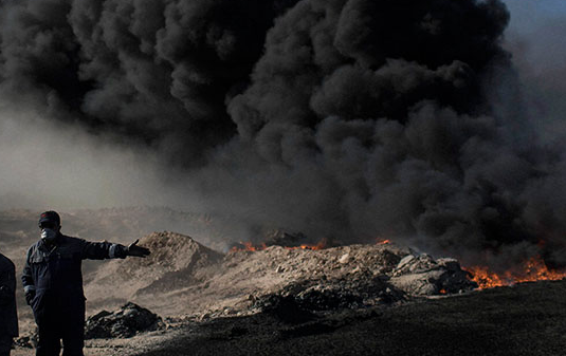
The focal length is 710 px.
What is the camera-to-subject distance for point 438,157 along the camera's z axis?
2224cm

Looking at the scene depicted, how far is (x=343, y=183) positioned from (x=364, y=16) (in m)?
6.21

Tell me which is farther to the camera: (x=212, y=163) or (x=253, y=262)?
(x=212, y=163)

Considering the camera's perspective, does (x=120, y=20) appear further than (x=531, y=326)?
Yes

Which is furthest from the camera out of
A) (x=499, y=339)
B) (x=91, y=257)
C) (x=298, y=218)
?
(x=298, y=218)

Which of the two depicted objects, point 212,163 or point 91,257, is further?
point 212,163

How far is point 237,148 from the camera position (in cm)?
3087

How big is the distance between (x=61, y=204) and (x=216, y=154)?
26.8ft

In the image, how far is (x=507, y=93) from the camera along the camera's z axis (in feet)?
91.3

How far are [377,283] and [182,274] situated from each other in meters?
6.24

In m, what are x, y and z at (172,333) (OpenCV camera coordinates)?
(-1.65, 2.32, 10.76)

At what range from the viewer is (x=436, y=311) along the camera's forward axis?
37.8 ft

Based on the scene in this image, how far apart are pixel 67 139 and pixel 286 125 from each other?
13884 mm

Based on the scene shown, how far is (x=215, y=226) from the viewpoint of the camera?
2623 centimetres

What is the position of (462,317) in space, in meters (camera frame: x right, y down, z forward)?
(2.66, 2.06, 10.88)

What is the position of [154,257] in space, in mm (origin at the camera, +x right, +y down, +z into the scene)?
(-3400, 2099, 18914)

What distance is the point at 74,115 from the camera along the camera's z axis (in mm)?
34767

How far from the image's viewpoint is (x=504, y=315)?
1095 cm

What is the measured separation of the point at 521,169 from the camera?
2024 cm

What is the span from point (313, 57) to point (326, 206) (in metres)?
6.34

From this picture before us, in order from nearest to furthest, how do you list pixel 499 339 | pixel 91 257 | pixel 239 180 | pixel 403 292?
1. pixel 91 257
2. pixel 499 339
3. pixel 403 292
4. pixel 239 180

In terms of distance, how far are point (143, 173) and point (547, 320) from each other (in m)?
26.5

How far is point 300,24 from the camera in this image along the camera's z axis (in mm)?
27462
